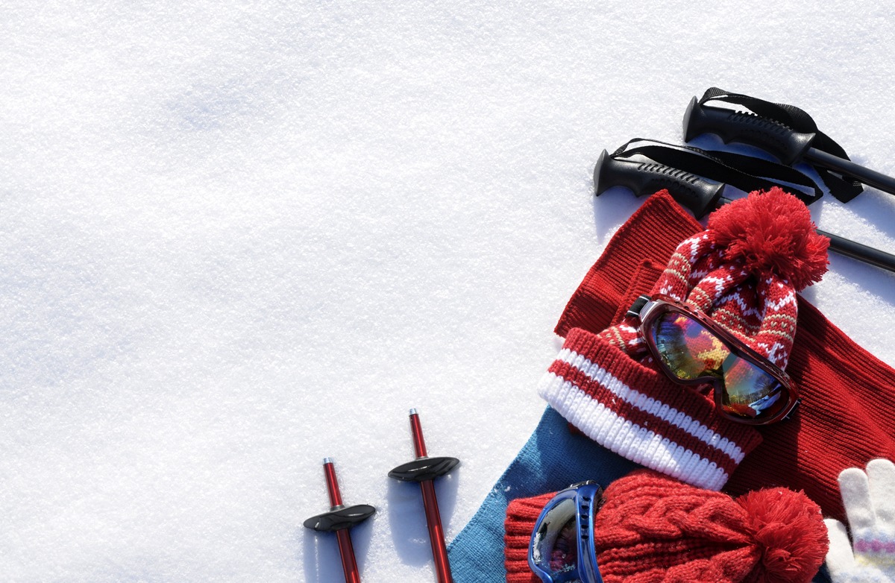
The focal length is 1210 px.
Width of the red pompom at pixel (773, 237) please.
(a) 21 cm
(b) 7 cm
(c) 4 cm
(d) 12 cm
d
Teleop here, how wide is the black ski pole grip at pixel (746, 130) so I can set the jaws?
(a) 1 cm
(b) 3 cm
(c) 6 cm
(d) 2 cm
b
Determine the length of the iridescent goggle lens.
(a) 15 cm
(b) 9 cm
(c) 27 cm
a
Is the white and red striped knit cuff the larger one, or is the black ski pole grip at pixel (746, 130)?
(a) the black ski pole grip
(b) the white and red striped knit cuff
b
